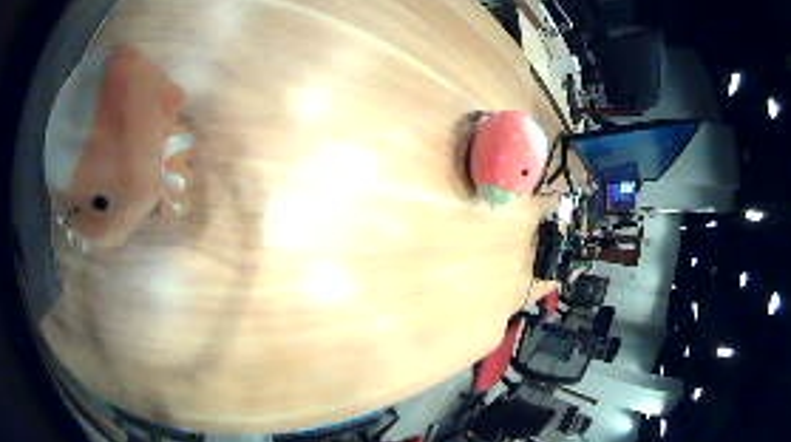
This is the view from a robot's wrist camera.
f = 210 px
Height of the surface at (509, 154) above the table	74 millimetres
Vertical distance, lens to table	190 millimetres
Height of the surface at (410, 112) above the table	0 millimetres
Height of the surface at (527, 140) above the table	90 millimetres
